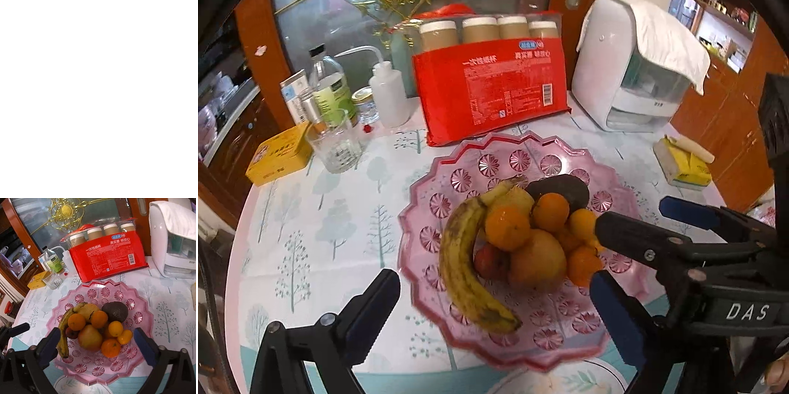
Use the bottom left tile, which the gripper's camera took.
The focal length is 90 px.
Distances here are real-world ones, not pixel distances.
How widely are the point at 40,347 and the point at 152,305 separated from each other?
29.3 cm

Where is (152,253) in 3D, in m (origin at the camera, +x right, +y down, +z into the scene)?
(0.240, -0.192, 0.323)

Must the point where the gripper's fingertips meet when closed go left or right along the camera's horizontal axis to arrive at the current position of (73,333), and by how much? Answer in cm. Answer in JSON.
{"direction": "left", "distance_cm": 6.0}

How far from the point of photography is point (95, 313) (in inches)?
7.81

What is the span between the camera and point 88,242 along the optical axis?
0.924 ft

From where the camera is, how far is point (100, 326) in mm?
192

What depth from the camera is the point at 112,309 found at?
0.691 ft

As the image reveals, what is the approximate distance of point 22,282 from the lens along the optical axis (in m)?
1.019

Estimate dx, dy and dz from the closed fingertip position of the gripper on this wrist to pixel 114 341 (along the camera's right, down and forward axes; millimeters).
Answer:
(35, 51, 50)

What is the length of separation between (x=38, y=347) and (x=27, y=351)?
0.013 m

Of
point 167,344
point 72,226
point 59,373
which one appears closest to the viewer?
point 167,344

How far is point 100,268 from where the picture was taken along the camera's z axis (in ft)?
1.080

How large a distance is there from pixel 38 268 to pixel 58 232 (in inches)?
48.66

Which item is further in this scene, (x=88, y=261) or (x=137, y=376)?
(x=88, y=261)

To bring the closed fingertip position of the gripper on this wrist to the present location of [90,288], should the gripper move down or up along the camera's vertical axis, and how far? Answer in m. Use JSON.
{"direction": "up", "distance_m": 0.067}

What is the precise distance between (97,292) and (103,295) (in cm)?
2.1

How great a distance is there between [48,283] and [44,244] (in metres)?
0.304

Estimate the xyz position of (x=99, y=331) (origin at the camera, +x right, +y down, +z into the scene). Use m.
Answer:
(0.003, 0.082, 0.200)

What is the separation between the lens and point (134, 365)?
0.408 feet

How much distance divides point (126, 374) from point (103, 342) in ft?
0.294

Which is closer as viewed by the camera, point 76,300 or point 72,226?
point 76,300

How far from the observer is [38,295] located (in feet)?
1.510

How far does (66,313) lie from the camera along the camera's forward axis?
0.226m

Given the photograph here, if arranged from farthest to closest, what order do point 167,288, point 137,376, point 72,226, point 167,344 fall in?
point 72,226
point 167,288
point 167,344
point 137,376

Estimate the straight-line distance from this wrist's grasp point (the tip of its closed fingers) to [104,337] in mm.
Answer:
92

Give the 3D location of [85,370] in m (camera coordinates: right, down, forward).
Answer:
(-0.027, 0.166, 0.153)
